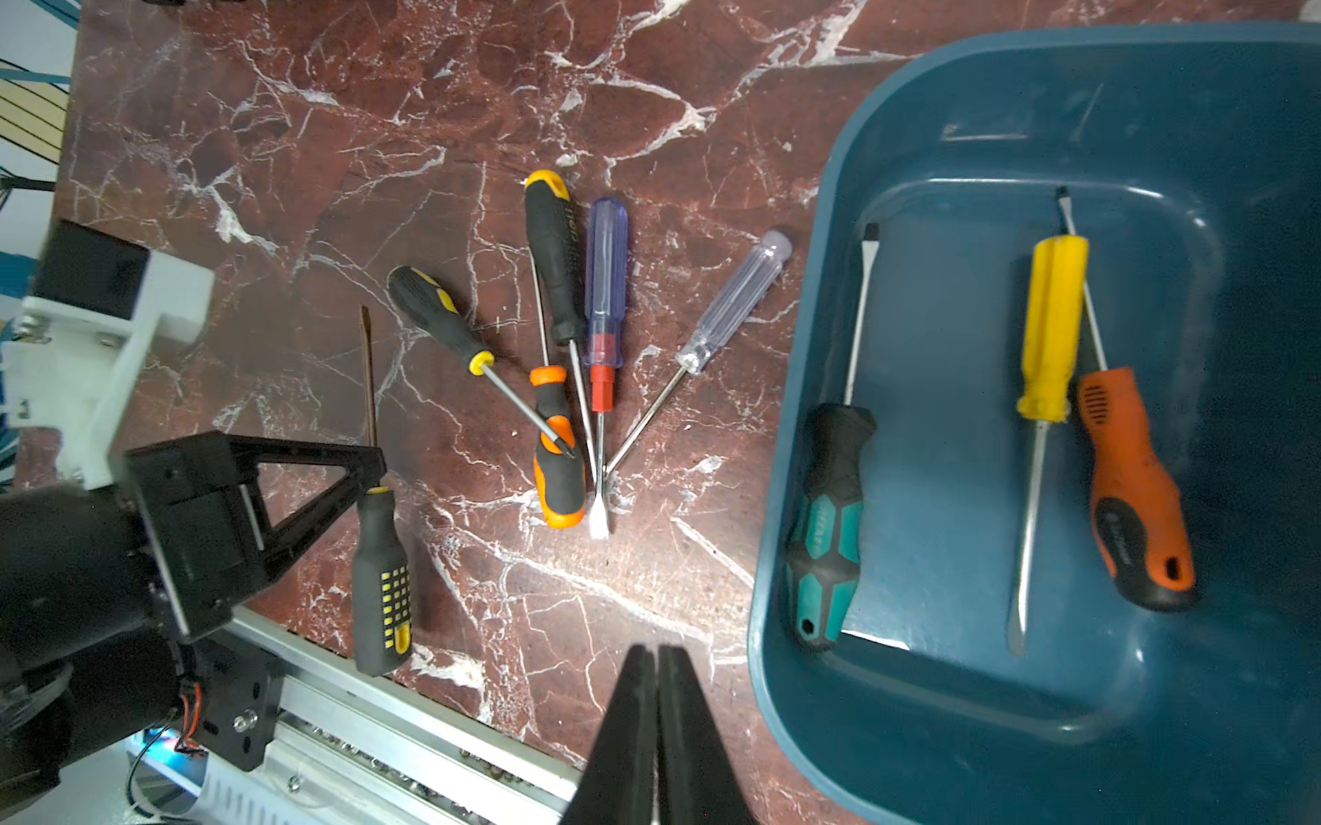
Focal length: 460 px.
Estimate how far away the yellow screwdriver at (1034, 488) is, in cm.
17.4
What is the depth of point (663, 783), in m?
0.064
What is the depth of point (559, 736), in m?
0.259
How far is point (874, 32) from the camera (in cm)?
22.1
